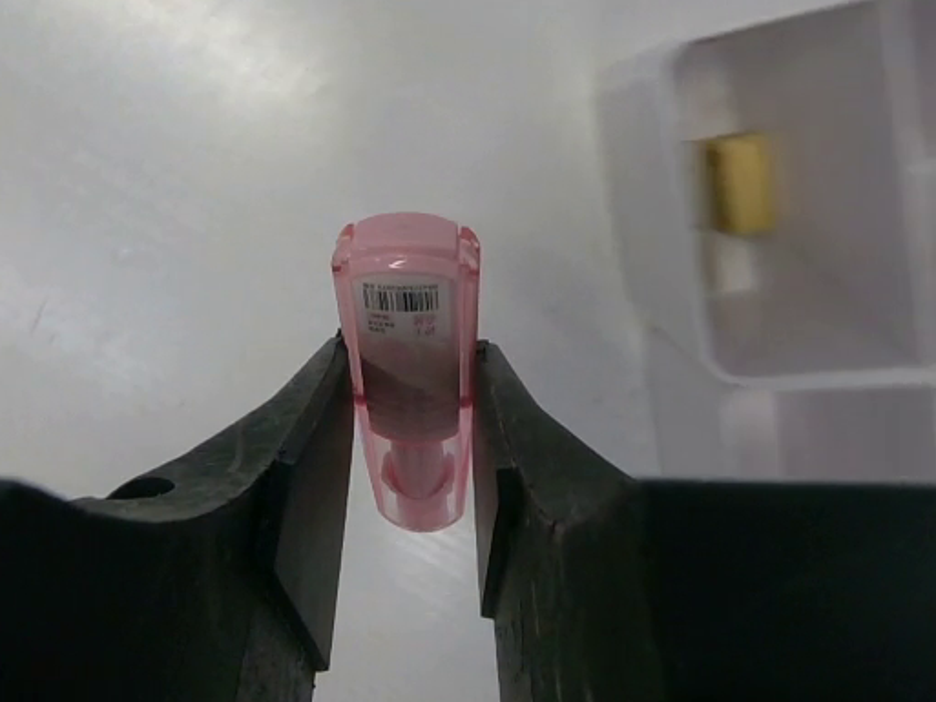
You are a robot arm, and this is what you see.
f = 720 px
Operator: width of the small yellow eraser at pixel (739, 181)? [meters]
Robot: 0.020 meters
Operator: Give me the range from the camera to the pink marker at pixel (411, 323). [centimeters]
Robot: 13.3 centimeters
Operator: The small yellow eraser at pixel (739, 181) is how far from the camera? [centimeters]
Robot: 23.3 centimeters
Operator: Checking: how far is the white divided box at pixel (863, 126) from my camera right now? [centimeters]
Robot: 17.6 centimeters
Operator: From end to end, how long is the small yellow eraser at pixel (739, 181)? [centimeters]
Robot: 3.3 centimeters
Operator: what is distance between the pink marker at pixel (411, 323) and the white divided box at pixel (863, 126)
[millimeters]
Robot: 127 millimeters
